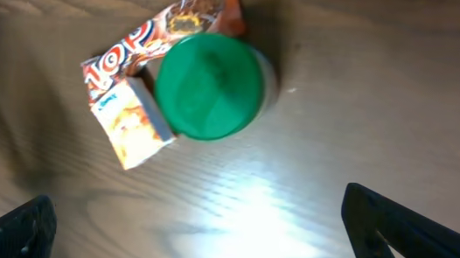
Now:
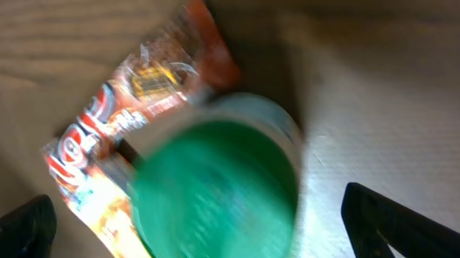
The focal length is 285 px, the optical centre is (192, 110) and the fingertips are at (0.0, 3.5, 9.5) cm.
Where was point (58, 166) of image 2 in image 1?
[95, 74]
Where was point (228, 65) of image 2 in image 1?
[239, 22]
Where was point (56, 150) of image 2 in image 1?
[97, 62]
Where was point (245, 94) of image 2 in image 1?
[246, 43]
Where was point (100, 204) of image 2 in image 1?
[118, 107]
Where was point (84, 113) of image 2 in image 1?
[128, 37]
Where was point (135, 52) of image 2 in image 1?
[178, 3]
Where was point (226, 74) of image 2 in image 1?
[236, 28]
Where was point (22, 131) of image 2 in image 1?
[66, 50]
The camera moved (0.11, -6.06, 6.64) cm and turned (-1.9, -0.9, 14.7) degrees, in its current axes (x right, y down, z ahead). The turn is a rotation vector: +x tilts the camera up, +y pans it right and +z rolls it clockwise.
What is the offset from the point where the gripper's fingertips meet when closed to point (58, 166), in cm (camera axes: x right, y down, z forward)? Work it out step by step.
Same point in image 1: (95, 74)
Lens distortion: small
With the camera's turn undone = (95, 74) rotated by (1.9, 0.9, -14.7) degrees = (92, 90)
Parallax in y = 90 - 166 = -76 px
Pixels from centre = 90 - 110 = -20 px
Depth = (focal length * move down - pixels from centre * move ahead) / parallax = (285 * (-6.06) - (-20) * 6.64) / (-76) = (-1727.1 - (-132.8)) / (-76) = -1594.3 / (-76) = 21.0 cm
Right of the camera = (x - centre x) * depth / focal length = (58 - 192) * 21.0 / 285 = -9.9 cm
Down from the camera = (y - centre y) * depth / focal length = (166 - 110) * 21.0 / 285 = 4.1 cm
From the fingertips = (right, down, depth) - fingertips = (-9.9, 4.1, 21.0) - (0.0, 3.5, 9.5) = (-9.9, 0.6, 11.5) cm
Between the fingers? no
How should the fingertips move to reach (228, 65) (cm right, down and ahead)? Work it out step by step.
Same point in image 1: (239, 22)
Lens distortion: small
With the camera's turn undone = (239, 22) rotated by (1.9, 0.9, -14.7) degrees = (219, 2)
Parallax in y = 2 - 65 = -63 px
Pixels from centre = 2 - 110 = -108 px
Depth = (focal length * move down - pixels from centre * move ahead) / parallax = (285 * (-6.06) - (-108) * 6.64) / (-63) = (-1727.1 - (-717.12)) / (-63) = -1009.98 / (-63) = 16.0 cm
Right of the camera = (x - centre x) * depth / focal length = (228 - 192) * 16.0 / 285 = 2.0 cm
Down from the camera = (y - centre y) * depth / focal length = (65 - 110) * 16.0 / 285 = -2.5 cm
From the fingertips = (right, down, depth) - fingertips = (2.0, -2.5, 16.0) - (0.0, 3.5, 9.5) = (2.0, -6.0, 6.5) cm
Between the fingers? no
